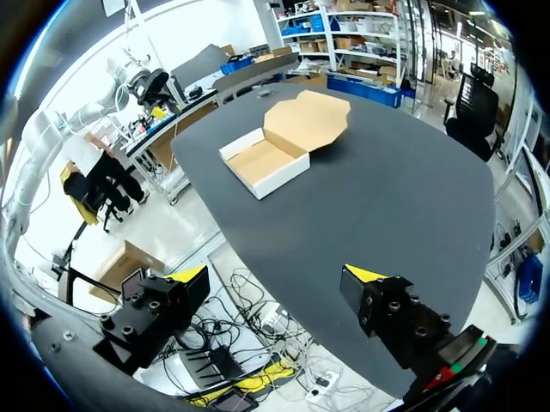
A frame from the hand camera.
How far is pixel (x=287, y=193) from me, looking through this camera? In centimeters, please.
Approx. 36.8 cm
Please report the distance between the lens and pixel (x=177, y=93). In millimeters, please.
Approx. 1084 mm
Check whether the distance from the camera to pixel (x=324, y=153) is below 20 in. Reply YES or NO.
YES
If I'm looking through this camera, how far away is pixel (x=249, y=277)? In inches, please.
Approx. 40.2 in
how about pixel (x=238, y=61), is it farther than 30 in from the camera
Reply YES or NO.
YES
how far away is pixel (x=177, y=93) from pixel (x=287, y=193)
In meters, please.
Approx. 1.406 m
